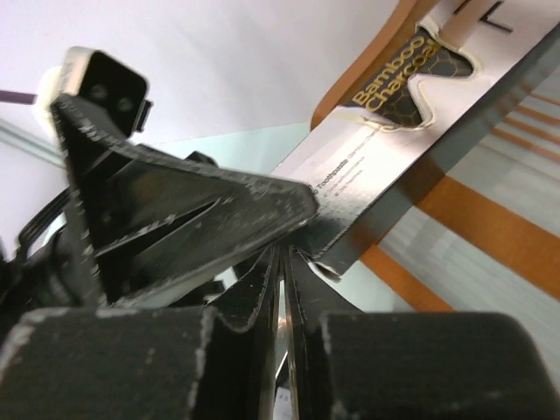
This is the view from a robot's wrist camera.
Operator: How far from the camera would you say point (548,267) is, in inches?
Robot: approx. 9.7 in
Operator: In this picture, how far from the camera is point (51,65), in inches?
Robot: approx. 15.9 in
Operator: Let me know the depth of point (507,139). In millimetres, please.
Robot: approx. 292 mm
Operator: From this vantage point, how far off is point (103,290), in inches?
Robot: approx. 4.7 in
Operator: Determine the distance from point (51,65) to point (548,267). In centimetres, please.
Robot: approx. 54.0 cm
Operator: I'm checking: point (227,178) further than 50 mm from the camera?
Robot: yep
